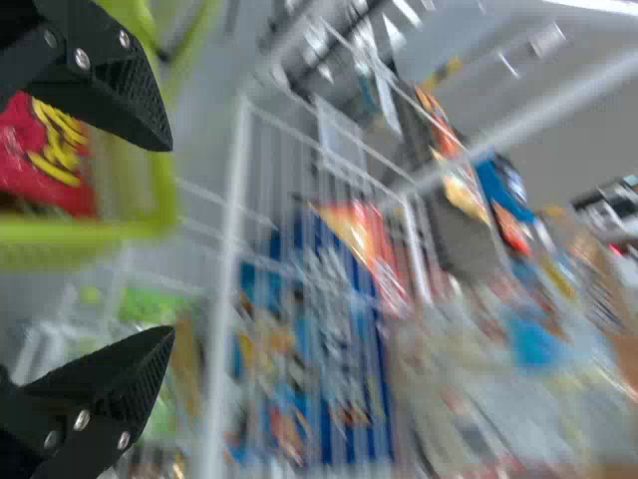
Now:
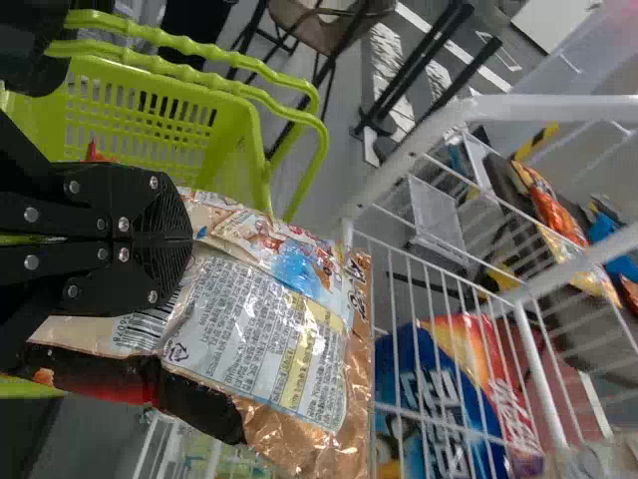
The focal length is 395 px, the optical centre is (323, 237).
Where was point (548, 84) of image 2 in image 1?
[456, 19]
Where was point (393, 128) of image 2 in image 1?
[305, 48]
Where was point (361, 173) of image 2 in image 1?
[269, 91]
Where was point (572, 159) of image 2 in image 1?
[468, 95]
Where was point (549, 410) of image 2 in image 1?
[418, 282]
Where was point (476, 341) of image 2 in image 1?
[362, 225]
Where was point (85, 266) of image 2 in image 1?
on the gripper
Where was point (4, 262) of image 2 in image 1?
on the gripper
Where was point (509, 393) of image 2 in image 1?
[386, 267]
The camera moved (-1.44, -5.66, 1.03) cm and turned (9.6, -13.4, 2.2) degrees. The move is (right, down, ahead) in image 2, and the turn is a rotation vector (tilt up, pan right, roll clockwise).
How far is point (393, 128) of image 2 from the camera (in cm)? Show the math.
Match in image 1: (305, 48)
Lens distortion: small
Without the rotation = (305, 48) rotated by (-9.6, 13.4, -2.2) degrees = (391, 121)
Parallax in y = 121 - 128 = -7 px, too small to triangulate
Estimated depth ≈ 261.3 cm
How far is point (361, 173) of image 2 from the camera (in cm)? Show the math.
Match in image 1: (269, 91)
Lens distortion: small
Without the rotation = (269, 91) rotated by (-9.6, 13.4, -2.2) degrees = (358, 164)
Parallax in y = 164 - 173 = -9 px, too small to triangulate
Estimated depth ≈ 217.8 cm
